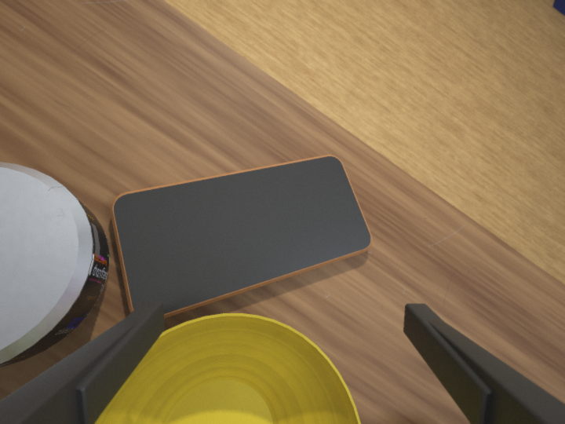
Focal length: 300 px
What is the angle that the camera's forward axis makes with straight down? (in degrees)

24

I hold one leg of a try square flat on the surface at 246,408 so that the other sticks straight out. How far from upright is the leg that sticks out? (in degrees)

0

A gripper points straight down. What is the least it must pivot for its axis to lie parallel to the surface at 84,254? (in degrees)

45

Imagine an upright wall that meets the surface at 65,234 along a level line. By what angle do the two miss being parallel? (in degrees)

90

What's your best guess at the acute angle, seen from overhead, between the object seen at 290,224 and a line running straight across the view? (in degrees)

19

